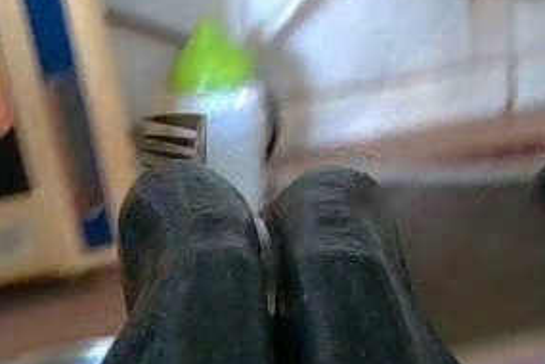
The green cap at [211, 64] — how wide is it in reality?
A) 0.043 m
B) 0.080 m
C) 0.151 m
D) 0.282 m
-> A
